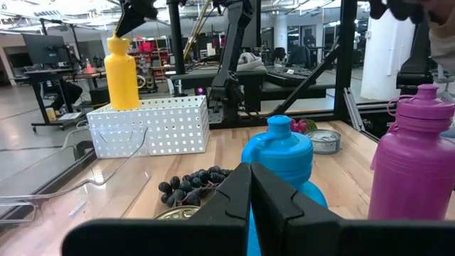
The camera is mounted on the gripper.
How big is the gap between the gripper tips and the blue bottle at pixel [279, 148]? In cm, please. Tell me briefly.

9.6 centimeters.

